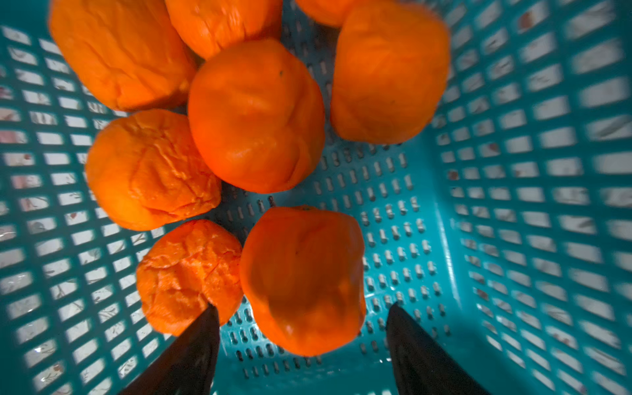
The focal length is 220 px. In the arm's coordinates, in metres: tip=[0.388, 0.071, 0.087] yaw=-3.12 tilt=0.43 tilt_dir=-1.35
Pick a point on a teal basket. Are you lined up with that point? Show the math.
Teal basket: at (513, 205)
Spot straight below the gripper: (307, 320)
Error right in the picture ~ 0.097 m
Error up in the picture ~ 0.046 m
Picture right, in the arm's axes = (cos(yaw), sin(yaw)) = (cos(-3.12), sin(-3.12)) = (-1.000, -0.022)
Picture up, in the arm's axes = (-sin(yaw), cos(yaw)) = (0.022, -1.000)
Move = error right * picture right + error up * picture up = 0.097 * (-1.000, -0.022) + 0.046 * (0.022, -1.000) = (-0.096, -0.048) m
New position = tip + move = (0.388, 0.071) + (-0.096, -0.048) = (0.292, 0.023) m
Length of the move = sqrt((-0.096)**2 + (-0.048)**2) = 0.107 m
Lined up (within 0.02 m)? 0.107 >= 0.02, so no
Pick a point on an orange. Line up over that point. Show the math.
Orange: at (301, 274)
Spot straight below the gripper: (307, 320)
Error right in the picture ~ -0.003 m
Error up in the picture ~ 0.020 m
Picture right, in the arm's axes = (cos(yaw), sin(yaw)) = (cos(-3.12), sin(-3.12)) = (-1.000, -0.022)
Picture up, in the arm's axes = (-sin(yaw), cos(yaw)) = (0.022, -1.000)
Move = error right * picture right + error up * picture up = -0.003 * (-1.000, -0.022) + 0.020 * (0.022, -1.000) = (0.003, -0.020) m
New position = tip + move = (0.388, 0.071) + (0.003, -0.020) = (0.391, 0.051) m
Length of the move = sqrt(0.003**2 + (-0.020)**2) = 0.02022 m
Lined up already (within 0.02 m)? 0.02022 >= 0.02, so no
